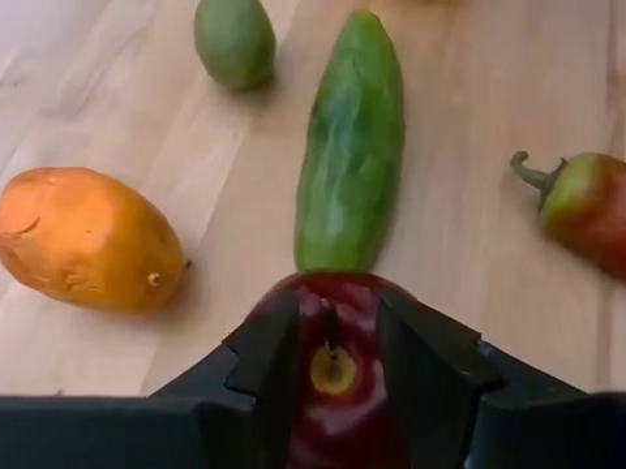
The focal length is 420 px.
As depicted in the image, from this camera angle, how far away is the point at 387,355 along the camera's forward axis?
0.10 m

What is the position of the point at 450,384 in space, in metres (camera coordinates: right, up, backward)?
(0.021, -0.023, -0.065)

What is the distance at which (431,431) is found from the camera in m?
0.07

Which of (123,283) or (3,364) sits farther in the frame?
(3,364)

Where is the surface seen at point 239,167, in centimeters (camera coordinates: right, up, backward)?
(-4.1, 3.7, -23.4)

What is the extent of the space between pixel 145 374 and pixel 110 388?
0.057 ft

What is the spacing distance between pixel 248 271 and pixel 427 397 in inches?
5.65

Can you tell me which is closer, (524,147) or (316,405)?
(316,405)

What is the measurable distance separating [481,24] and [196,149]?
190 mm

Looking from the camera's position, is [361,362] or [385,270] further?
[385,270]

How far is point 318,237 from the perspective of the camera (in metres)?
0.18

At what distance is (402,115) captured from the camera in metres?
0.21

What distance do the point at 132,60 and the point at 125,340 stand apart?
0.612ft

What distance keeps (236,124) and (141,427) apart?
0.23 m

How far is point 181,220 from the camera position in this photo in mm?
222

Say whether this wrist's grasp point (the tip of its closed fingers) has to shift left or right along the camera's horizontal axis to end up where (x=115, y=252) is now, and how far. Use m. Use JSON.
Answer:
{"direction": "left", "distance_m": 0.081}

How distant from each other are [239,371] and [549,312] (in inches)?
6.72

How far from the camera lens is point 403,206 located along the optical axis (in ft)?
0.71

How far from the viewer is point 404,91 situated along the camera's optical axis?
0.25 metres

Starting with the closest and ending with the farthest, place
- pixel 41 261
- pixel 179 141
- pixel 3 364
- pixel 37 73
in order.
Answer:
pixel 41 261
pixel 3 364
pixel 179 141
pixel 37 73

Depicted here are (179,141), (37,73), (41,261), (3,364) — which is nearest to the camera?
(41,261)

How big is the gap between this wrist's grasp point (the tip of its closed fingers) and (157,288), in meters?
0.10

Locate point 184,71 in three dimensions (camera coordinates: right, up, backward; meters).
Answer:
(-0.082, 0.105, -0.268)

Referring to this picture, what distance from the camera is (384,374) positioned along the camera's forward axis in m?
0.10

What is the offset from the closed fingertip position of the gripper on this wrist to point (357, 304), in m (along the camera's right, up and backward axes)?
(0.006, 0.002, -0.004)

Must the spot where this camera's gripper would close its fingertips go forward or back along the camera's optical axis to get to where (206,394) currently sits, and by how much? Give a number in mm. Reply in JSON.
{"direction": "back", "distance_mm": 52}

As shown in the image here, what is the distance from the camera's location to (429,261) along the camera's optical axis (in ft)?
0.67
